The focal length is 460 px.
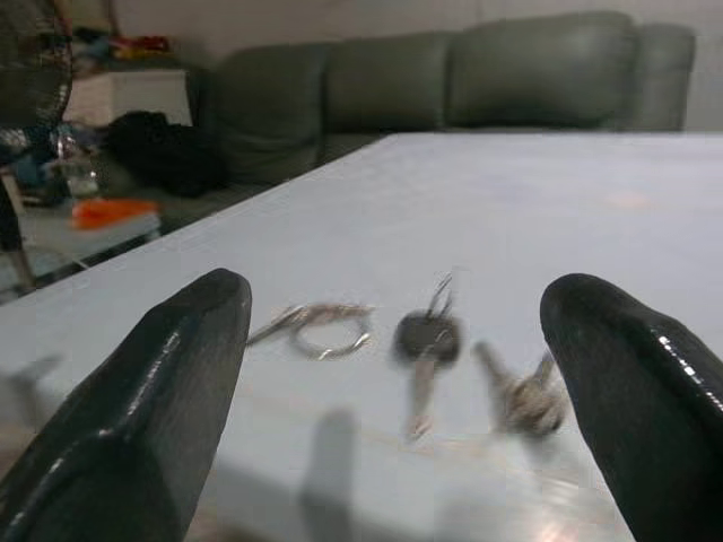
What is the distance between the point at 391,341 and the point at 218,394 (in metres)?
0.149

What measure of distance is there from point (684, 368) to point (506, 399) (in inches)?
4.93

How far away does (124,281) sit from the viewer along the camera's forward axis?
0.316 metres

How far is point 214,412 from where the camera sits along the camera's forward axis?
78mm

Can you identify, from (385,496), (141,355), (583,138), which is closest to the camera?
(141,355)

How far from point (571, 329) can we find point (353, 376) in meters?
0.127

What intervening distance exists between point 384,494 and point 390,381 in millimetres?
55

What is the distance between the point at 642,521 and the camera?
71 millimetres

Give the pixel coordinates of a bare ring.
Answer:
[328,326]

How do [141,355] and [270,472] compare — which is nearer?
[141,355]

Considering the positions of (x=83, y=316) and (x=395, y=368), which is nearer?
(x=395, y=368)

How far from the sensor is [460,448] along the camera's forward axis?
16.3 centimetres

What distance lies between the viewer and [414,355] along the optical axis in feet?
0.698

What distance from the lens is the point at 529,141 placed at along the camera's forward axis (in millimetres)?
716

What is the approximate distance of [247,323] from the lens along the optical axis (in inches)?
4.05

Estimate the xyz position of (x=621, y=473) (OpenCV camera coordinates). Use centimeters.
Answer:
(4.3, 3.4, 7.5)

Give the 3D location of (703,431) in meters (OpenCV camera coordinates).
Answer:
(0.045, 0.022, 0.060)

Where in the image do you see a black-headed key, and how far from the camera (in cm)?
(426, 339), 22.2 cm

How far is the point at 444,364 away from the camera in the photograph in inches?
8.07
